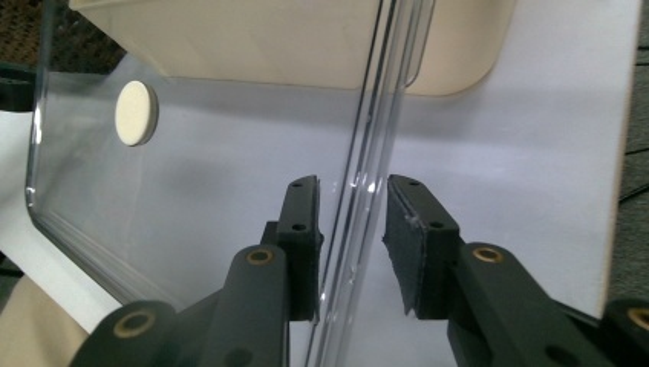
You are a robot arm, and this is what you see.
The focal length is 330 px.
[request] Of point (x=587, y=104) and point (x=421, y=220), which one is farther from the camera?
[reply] Point (x=587, y=104).
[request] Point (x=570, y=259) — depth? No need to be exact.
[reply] About 114 mm.
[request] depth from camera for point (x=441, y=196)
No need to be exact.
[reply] About 142 mm.
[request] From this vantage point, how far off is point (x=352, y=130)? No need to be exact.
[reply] About 178 mm.
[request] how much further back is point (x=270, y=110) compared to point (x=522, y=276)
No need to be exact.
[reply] About 148 mm.
